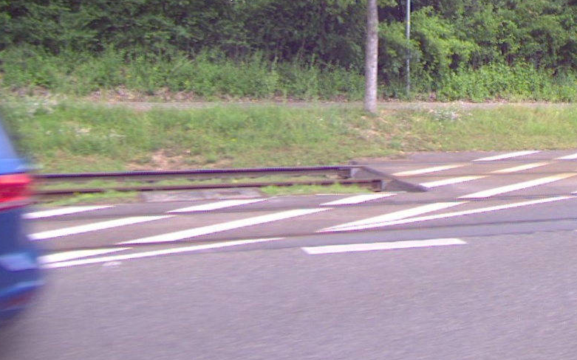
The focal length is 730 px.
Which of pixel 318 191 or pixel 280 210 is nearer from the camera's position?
pixel 280 210

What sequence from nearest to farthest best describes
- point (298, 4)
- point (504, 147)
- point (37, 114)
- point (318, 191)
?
point (37, 114) → point (318, 191) → point (504, 147) → point (298, 4)

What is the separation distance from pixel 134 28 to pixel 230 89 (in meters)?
3.10

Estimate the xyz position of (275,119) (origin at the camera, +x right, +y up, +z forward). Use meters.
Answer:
(-0.23, 1.19, 15.01)

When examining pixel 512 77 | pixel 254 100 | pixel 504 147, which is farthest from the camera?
pixel 512 77

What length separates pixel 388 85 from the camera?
2051 cm

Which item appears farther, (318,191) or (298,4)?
(298,4)

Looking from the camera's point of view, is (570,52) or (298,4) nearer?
(298,4)

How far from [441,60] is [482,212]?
46.3 ft

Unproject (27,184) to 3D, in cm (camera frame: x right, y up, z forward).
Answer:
(-131, -1, 392)

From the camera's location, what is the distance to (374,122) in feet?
50.9

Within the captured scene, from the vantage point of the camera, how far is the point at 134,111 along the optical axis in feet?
13.9

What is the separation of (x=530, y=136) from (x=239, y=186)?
27.1 ft

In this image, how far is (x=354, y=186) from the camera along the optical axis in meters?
9.86

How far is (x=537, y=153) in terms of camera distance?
13.6 m

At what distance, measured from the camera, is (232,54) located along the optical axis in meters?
20.2

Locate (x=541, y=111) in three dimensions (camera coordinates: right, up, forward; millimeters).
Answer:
(6250, 1567, 17307)

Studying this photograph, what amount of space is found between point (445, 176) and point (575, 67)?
1598 cm

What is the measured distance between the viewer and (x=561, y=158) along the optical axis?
1296 cm

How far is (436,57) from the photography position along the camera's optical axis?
69.7 feet

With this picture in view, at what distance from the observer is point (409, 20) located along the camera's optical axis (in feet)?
67.4

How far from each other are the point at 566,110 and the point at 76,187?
1569cm

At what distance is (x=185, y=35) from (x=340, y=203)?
40.3 feet
